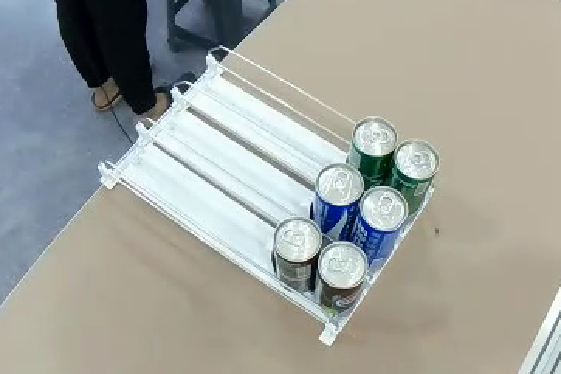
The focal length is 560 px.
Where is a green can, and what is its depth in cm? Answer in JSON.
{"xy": [372, 140], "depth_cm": 61.5}
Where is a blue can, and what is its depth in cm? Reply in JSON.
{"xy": [338, 182], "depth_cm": 59.2}
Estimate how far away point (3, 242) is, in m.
1.586
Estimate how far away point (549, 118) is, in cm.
82.8
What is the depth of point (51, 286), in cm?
66.1
